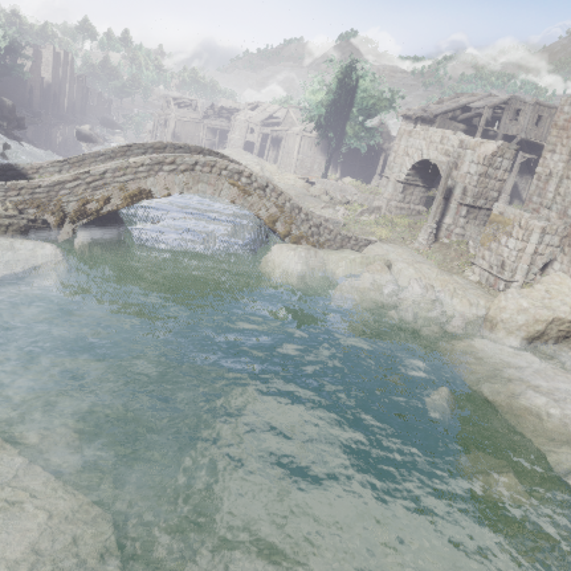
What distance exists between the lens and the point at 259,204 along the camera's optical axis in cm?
1983

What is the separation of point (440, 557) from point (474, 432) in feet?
13.2

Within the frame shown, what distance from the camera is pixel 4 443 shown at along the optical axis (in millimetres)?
8384

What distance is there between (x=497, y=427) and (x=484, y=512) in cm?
302

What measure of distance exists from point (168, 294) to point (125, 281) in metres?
1.84

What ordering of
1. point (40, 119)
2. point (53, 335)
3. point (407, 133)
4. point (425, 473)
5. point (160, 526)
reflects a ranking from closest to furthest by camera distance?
point (160, 526) → point (425, 473) → point (53, 335) → point (407, 133) → point (40, 119)

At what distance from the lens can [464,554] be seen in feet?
27.9

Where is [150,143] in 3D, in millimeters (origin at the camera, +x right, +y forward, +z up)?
(-6541, 20264, 6975)

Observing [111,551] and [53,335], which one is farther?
[53,335]

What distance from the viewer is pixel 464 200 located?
23591 millimetres

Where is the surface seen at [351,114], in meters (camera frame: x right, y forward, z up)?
(7.10, 43.09, 18.31)

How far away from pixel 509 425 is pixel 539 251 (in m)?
10.3

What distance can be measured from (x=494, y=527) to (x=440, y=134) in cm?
2207

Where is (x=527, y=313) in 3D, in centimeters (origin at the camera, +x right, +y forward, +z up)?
(868, 1496, -93)

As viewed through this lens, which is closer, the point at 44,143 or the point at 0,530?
the point at 0,530

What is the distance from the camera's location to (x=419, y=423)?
1176cm

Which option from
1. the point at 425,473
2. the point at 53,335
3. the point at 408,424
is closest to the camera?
the point at 425,473

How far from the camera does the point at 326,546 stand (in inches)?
327

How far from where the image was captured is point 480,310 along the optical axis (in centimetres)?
1771

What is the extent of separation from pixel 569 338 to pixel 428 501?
9.94 meters

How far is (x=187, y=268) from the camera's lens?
769 inches

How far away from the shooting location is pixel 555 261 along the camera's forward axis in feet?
63.6

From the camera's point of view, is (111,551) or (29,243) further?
(29,243)
